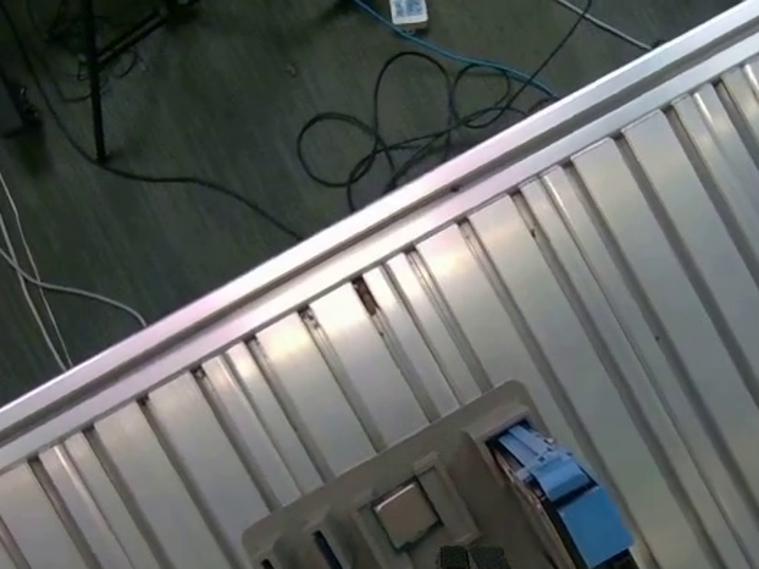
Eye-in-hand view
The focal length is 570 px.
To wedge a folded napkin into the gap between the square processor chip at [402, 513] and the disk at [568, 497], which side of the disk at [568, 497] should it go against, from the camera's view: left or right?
left
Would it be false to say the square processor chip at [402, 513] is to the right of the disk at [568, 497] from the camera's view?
yes
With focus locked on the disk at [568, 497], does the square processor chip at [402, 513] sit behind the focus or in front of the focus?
behind the focus
